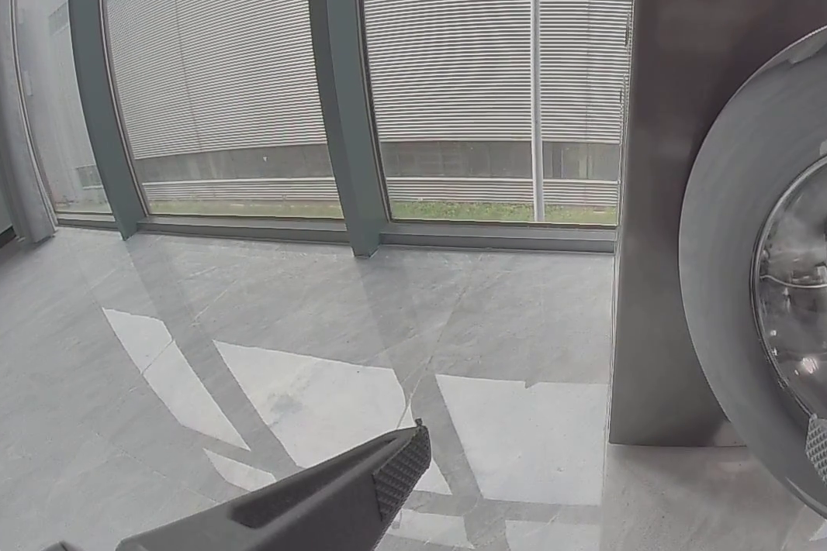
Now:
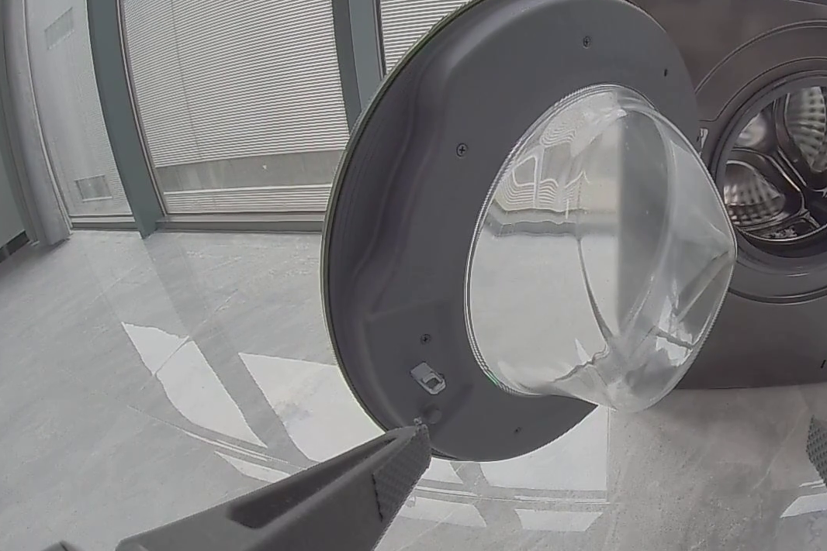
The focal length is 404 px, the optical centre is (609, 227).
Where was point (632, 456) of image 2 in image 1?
[630, 528]
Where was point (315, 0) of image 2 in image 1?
out of view
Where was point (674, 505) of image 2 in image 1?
out of view
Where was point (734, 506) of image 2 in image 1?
out of view
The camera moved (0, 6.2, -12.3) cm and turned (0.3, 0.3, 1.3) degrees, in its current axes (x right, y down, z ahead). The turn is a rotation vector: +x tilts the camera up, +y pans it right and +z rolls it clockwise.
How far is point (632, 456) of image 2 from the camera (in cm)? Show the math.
In image 1: (630, 528)
Lens distortion: too large to triangulate
Depth by eye ≈ 65.7 cm
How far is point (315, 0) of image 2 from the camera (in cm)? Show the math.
In image 1: out of view, so can't triangulate
Depth by eye ≈ 104.5 cm
